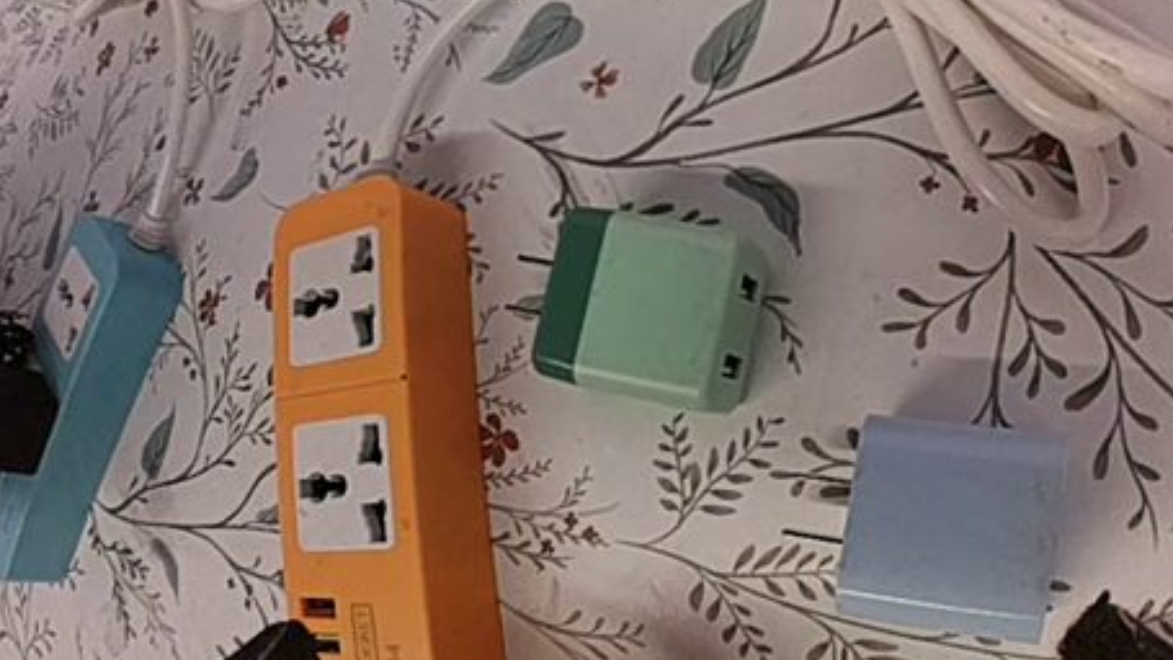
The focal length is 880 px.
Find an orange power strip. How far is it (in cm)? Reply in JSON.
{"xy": [387, 555], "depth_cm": 19.4}
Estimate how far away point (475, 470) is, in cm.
22.0
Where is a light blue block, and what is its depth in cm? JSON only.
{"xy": [955, 504], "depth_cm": 15.5}
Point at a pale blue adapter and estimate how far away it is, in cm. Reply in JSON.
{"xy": [114, 295], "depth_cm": 26.8}
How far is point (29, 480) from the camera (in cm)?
26.4
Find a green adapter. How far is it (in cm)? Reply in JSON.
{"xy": [653, 302], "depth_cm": 18.9}
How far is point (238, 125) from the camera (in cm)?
30.1
